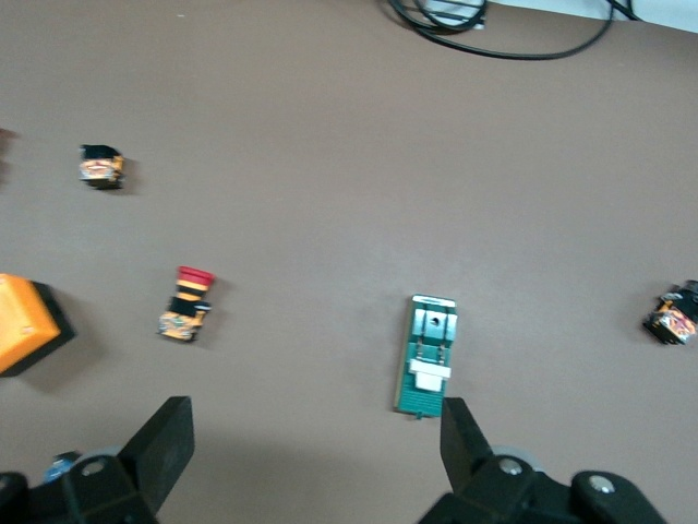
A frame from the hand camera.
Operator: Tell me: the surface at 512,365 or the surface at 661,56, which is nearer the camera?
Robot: the surface at 512,365
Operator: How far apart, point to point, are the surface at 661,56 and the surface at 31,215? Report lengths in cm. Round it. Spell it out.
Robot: seventy-eight centimetres
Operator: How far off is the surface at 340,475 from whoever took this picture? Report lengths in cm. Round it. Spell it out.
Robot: forty-two centimetres
